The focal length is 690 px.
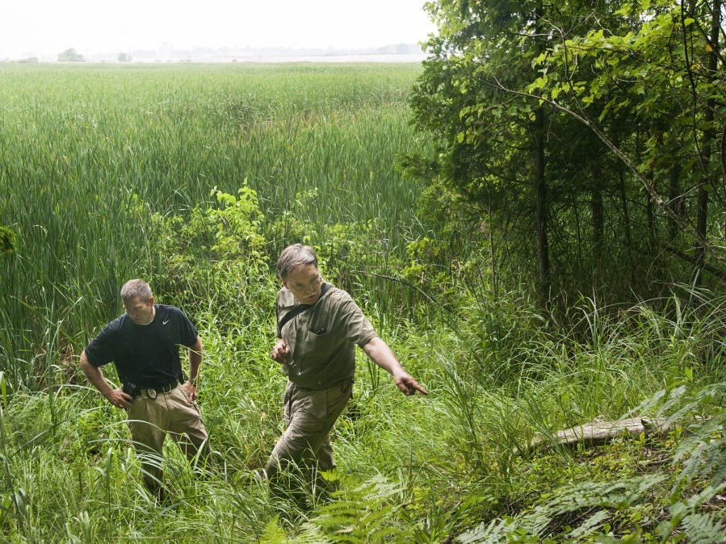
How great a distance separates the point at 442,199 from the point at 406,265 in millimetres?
945

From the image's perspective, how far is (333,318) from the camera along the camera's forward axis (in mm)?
2931

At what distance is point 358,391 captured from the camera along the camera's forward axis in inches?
171

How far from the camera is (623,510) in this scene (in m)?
1.96

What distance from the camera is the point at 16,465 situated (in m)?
3.19

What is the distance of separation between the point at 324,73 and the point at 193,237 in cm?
2760

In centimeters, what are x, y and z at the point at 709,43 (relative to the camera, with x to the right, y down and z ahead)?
(150, -99, 296)

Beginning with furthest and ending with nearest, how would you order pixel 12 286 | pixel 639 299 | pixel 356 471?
pixel 12 286
pixel 639 299
pixel 356 471

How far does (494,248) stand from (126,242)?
9.40ft

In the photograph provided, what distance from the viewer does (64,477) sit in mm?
3256

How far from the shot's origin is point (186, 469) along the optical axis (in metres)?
3.11

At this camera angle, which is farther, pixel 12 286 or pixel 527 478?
pixel 12 286

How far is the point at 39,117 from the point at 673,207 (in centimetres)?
1018

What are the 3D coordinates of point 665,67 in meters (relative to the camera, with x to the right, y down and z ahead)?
(1.47, -1.00, 3.33)

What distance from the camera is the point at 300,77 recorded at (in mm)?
26309

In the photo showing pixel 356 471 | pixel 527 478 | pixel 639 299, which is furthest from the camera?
pixel 639 299

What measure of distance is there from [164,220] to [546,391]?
4.08 m

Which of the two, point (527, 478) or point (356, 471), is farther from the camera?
point (356, 471)

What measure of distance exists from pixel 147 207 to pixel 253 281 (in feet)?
4.15

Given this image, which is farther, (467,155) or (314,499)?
(467,155)

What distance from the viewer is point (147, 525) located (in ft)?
8.90

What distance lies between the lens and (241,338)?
496cm

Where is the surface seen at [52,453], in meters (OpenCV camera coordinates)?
(-1.57, 0.92, 3.50)
